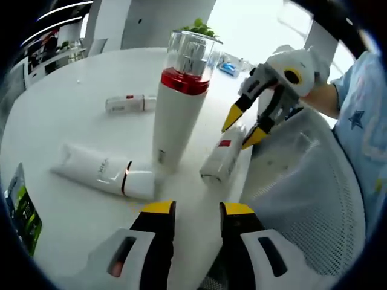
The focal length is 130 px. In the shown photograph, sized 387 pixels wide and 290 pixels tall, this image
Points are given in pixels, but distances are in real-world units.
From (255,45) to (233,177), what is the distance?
2368 mm

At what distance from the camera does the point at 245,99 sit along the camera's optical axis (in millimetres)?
174

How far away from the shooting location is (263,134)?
0.177 m

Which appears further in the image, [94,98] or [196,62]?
[94,98]

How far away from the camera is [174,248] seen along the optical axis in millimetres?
109

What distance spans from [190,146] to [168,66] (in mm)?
147

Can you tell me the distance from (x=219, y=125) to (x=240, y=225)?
244 millimetres

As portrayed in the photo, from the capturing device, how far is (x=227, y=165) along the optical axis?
5.50 inches

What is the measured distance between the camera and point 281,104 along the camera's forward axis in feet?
0.528

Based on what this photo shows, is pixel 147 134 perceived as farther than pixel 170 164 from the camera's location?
Yes

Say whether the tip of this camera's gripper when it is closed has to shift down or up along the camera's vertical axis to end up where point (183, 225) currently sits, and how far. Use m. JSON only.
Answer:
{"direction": "down", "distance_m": 0.045}

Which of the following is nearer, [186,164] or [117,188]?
[117,188]

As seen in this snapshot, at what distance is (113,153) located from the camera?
16.4 centimetres

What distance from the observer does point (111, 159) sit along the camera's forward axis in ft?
0.434

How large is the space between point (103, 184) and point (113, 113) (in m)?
0.165

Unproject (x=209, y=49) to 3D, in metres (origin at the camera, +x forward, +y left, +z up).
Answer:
(0.078, -0.010, 0.073)

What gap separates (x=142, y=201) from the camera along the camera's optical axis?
0.446 ft

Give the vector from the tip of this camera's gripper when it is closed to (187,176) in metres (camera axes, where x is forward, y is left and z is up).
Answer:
(0.056, 0.009, 0.006)

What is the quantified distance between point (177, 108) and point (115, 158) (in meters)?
0.102

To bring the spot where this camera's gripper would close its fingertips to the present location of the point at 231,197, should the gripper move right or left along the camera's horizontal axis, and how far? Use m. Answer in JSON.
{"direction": "right", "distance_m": 0.054}

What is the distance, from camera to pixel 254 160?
243 millimetres

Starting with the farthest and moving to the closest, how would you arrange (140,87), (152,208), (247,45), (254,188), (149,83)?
(247,45), (149,83), (140,87), (254,188), (152,208)

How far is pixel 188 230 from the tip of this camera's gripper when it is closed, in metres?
0.053

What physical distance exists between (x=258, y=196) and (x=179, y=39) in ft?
0.738

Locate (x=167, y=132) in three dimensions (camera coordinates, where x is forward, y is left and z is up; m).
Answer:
(0.126, 0.029, 0.012)

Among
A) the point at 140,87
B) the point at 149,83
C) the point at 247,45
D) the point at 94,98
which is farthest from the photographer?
the point at 247,45

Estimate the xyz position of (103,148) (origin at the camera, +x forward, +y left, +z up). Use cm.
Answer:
(16.4, 14.4, -0.5)
